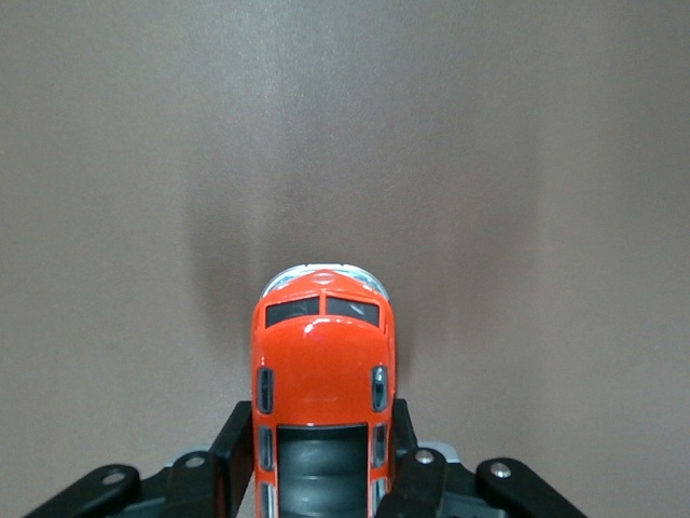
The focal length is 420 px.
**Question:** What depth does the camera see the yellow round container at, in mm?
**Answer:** yellow round container not visible

